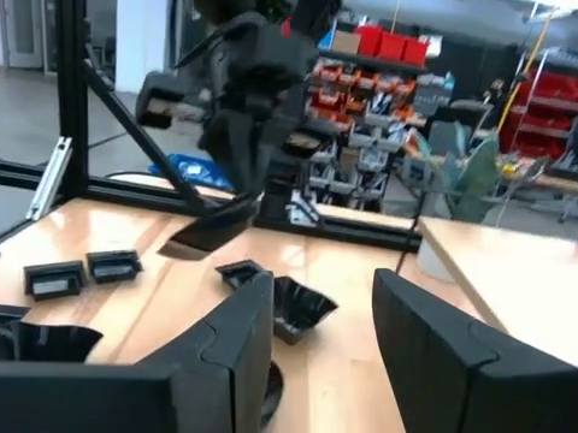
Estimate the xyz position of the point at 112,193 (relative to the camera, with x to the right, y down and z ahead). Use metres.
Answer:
(-0.326, -0.043, 0.711)

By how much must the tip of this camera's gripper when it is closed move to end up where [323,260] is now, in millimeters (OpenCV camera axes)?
(47, 52, 526)

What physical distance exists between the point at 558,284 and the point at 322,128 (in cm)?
25.4

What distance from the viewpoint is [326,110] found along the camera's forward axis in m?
2.292

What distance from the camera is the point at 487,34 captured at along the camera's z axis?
14.236ft

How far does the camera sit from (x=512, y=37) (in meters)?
4.328

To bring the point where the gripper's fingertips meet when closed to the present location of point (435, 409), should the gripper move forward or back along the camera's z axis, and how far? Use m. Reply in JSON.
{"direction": "back", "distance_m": 0.039}

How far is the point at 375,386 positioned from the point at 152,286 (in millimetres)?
290

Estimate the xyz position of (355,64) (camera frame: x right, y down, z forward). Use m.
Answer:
(0.370, -0.846, 2.171)

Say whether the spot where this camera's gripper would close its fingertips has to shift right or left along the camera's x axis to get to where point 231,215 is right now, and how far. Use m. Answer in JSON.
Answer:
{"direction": "left", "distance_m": 0.053}

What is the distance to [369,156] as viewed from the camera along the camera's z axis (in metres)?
2.319

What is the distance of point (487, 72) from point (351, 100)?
2.719 meters

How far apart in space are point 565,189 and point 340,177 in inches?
50.16

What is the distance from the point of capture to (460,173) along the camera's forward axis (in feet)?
1.940

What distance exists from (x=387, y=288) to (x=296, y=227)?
619mm

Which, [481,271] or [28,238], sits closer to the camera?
[481,271]

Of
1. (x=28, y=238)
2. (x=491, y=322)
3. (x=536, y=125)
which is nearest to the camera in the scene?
(x=491, y=322)

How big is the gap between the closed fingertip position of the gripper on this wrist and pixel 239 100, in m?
0.253

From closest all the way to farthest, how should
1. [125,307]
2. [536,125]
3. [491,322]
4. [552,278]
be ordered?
[491,322]
[552,278]
[125,307]
[536,125]

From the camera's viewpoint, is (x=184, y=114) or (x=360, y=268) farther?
(x=360, y=268)

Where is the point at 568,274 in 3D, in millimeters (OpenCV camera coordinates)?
(262, 55, 366)

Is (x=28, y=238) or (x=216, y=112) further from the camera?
(x=28, y=238)

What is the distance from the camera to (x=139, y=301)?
45.9cm

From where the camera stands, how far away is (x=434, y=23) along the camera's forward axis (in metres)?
4.364

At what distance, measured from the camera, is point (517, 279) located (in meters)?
0.338

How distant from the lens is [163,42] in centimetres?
443.9

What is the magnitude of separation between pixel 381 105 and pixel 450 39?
2.608 meters
